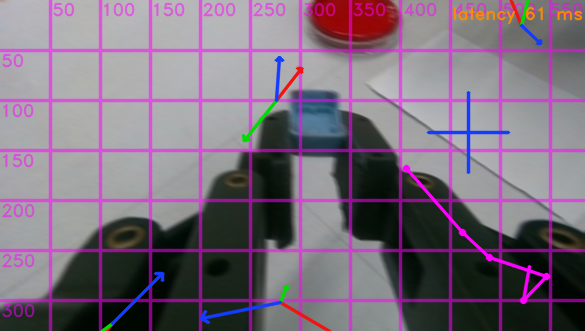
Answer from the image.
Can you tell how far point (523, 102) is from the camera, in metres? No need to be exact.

0.21 metres, roughly.

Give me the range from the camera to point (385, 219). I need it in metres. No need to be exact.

0.09 metres.

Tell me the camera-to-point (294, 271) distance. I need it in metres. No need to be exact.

0.15 metres from the camera.

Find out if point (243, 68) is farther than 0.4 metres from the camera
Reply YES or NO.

NO

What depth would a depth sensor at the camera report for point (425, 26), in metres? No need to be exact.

0.27 metres or so.

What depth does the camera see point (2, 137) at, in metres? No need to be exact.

I'd estimate 0.20 metres.

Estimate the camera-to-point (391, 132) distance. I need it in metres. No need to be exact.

I'd estimate 0.20 metres.

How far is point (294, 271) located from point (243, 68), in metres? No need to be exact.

About 0.16 metres, straight-line.

